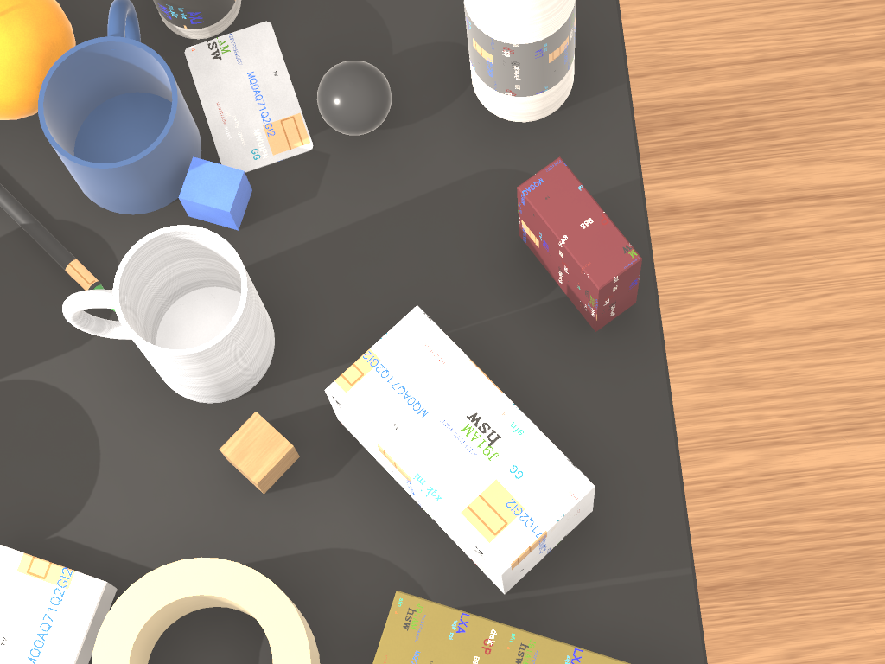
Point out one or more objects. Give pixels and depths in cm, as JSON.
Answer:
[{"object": "mug", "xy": [185, 311], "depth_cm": 117.7}, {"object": "box", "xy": [578, 244], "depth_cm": 109.0}]

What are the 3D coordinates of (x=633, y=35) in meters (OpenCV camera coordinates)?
(0.204, -0.316, 2.212)

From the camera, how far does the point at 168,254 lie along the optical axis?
3.645 feet

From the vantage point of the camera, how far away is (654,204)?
7.094 feet

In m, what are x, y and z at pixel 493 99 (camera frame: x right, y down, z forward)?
(0.029, -0.132, 1.180)

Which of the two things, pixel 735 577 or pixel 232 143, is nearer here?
pixel 232 143

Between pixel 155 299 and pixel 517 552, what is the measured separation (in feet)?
0.83

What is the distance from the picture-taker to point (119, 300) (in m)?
1.07

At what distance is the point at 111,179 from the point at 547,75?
0.25 metres

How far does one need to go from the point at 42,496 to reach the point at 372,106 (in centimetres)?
28.6

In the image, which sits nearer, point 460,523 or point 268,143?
point 460,523

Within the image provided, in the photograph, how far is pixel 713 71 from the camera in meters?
2.20

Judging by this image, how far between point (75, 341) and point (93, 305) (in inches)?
3.83

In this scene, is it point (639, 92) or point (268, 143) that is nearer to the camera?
point (268, 143)

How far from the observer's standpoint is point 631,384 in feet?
3.80

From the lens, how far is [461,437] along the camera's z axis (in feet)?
3.54

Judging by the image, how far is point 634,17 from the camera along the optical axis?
2.22 meters

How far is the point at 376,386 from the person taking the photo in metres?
1.09
